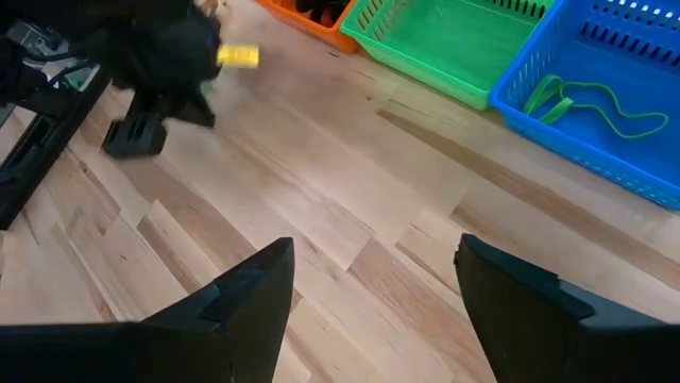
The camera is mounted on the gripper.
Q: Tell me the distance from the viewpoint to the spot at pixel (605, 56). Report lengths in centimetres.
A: Measured from the camera, the spot at pixel (605, 56) is 27 cm away.
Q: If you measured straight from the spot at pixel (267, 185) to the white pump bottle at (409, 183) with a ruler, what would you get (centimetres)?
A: I don't see the white pump bottle anywhere in the frame.
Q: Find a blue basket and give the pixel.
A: (626, 64)
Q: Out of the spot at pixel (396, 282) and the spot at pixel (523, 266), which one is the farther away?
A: Of the spot at pixel (396, 282) and the spot at pixel (523, 266), the one farther from the camera is the spot at pixel (396, 282).
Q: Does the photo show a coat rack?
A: nope
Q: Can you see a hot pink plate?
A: nope
